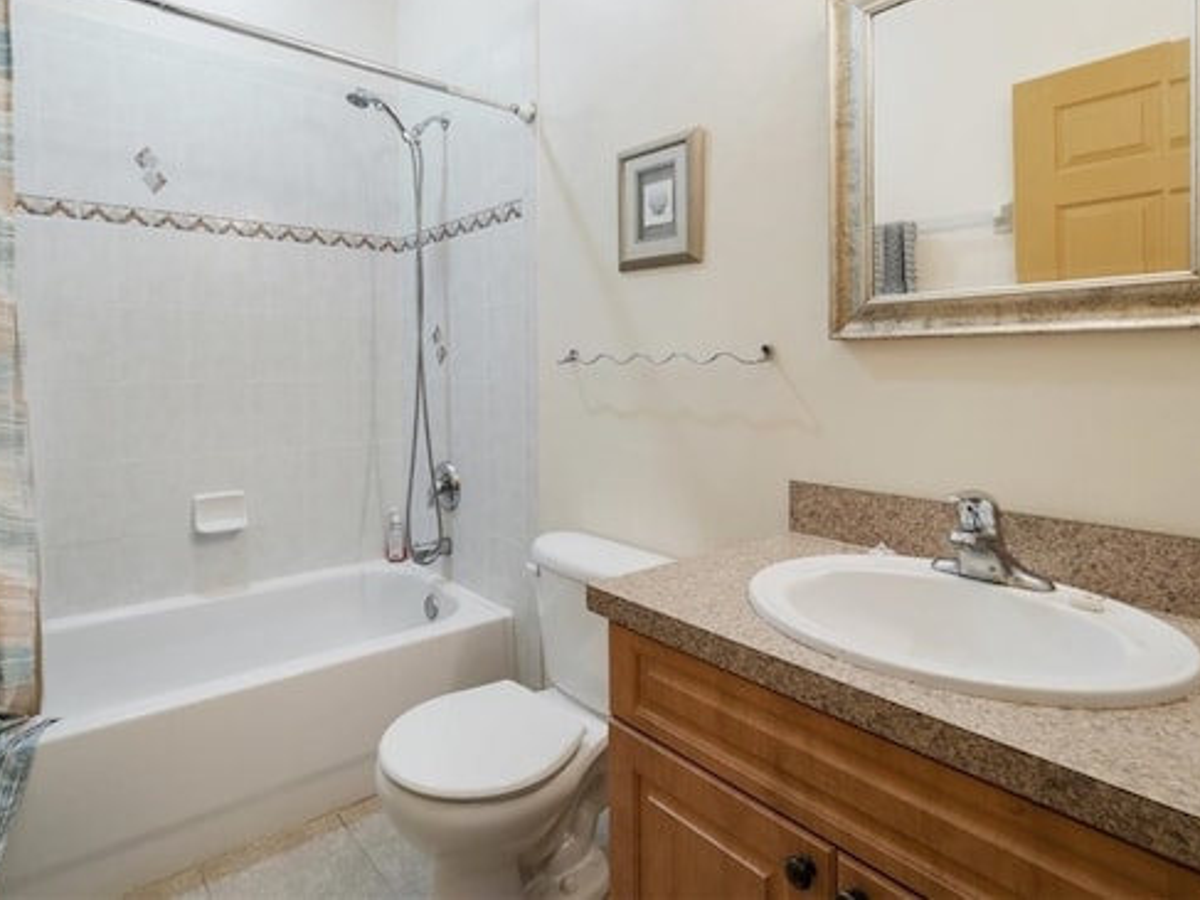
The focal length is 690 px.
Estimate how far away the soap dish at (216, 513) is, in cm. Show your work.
Endpoints: (191, 514), (248, 514)
True size: about 18.8 cm
Size in pixels = 248 - 191 = 57 px
Depth = focal length * true size / size in pixels = 690 * 18.8 / 57 = 227.6 cm
